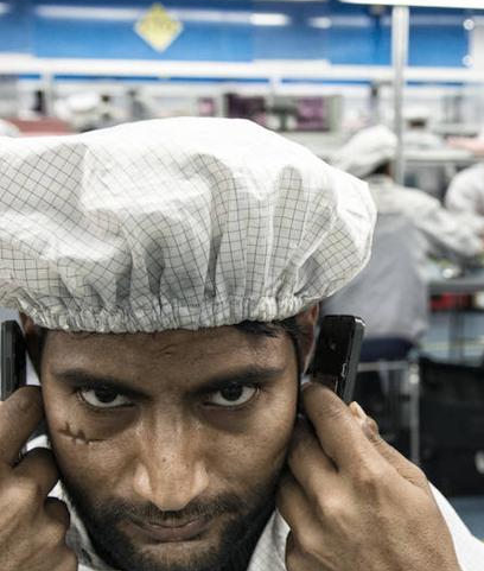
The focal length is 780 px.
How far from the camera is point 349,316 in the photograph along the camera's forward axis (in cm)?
101

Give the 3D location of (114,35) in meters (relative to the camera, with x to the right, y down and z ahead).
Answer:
(-1.11, -2.18, 6.80)

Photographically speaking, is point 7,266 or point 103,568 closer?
point 7,266

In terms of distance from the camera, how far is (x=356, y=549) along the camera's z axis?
0.80 m

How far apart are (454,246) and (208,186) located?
3.79 m

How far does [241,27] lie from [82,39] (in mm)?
1414

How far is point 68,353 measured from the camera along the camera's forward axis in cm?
86

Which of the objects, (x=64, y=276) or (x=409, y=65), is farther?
(x=409, y=65)

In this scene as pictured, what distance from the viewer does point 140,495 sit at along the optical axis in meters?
0.83

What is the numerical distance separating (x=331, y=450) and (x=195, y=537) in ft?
0.60

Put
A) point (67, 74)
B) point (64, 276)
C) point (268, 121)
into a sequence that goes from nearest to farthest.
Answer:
point (64, 276)
point (268, 121)
point (67, 74)

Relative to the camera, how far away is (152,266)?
0.80 metres

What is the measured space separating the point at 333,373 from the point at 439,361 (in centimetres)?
328

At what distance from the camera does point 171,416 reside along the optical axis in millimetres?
841

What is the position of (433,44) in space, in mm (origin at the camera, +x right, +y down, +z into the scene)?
(1747, -2208, 7431)

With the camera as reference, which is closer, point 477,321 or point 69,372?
point 69,372

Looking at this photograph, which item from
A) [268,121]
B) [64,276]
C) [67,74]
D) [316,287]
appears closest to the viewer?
[64,276]

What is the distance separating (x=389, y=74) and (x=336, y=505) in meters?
7.08

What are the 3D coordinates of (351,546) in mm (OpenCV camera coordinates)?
(111, 265, 797)

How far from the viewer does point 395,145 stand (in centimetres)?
436

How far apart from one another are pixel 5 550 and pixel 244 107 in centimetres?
462

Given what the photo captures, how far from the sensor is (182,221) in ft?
2.43

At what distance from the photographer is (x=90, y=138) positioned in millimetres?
746
